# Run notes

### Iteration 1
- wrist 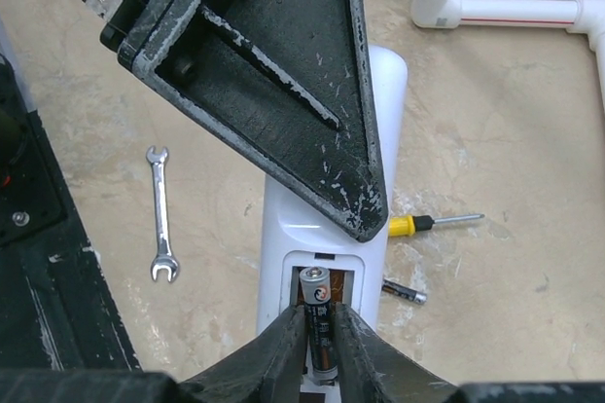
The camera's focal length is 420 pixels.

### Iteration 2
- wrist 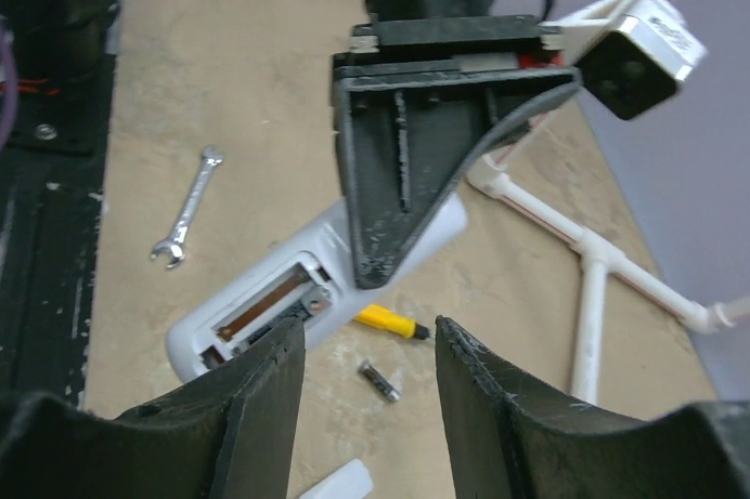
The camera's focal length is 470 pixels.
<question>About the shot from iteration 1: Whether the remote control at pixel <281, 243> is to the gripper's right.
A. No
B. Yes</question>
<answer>A</answer>
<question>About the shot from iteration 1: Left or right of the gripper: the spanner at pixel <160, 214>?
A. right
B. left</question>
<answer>B</answer>
